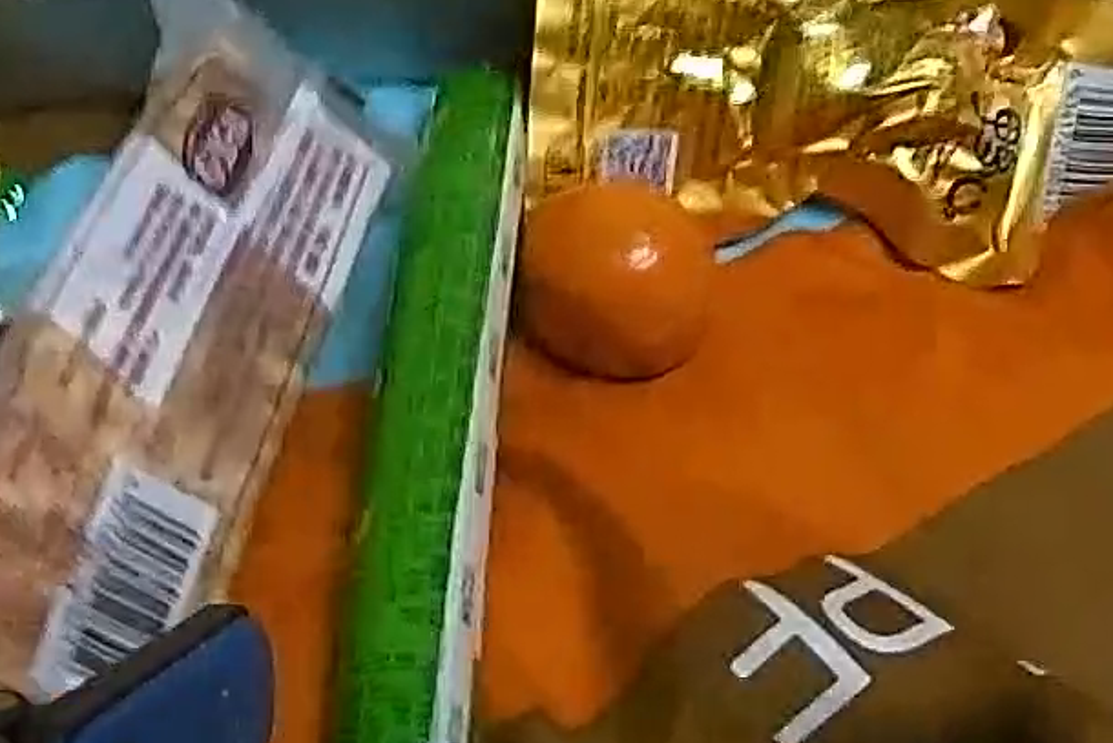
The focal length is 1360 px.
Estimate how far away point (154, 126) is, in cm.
18.3
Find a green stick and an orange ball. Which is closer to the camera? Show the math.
Green stick: pixel (420, 431), depth ≈ 18.0 cm
Orange ball: pixel (615, 280), depth ≈ 21.3 cm
Compare the depths: 18.0 < 21.3
Answer: green stick
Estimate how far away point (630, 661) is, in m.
0.18
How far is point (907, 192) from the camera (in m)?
0.24
